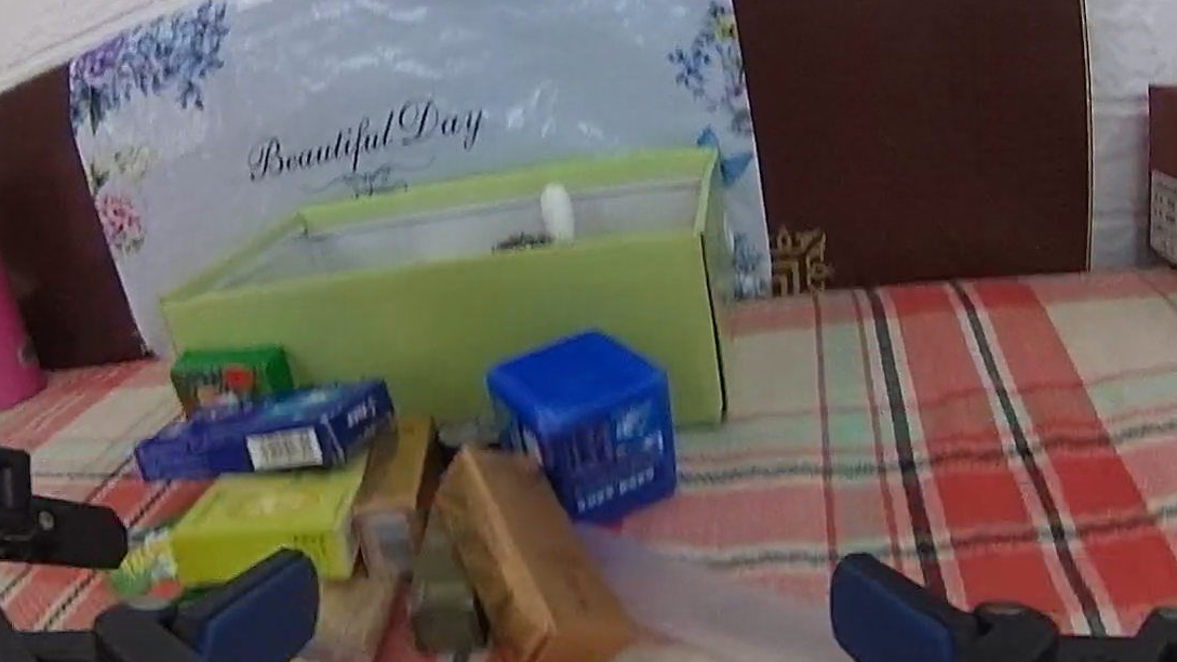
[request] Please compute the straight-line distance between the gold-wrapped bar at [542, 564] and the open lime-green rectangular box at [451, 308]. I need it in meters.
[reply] 0.141
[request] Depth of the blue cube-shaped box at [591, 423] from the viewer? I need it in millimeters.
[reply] 282
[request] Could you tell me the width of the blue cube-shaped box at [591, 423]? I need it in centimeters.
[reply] 5.6
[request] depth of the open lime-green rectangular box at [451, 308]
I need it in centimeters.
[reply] 34.3
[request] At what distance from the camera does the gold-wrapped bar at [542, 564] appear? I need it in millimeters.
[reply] 237
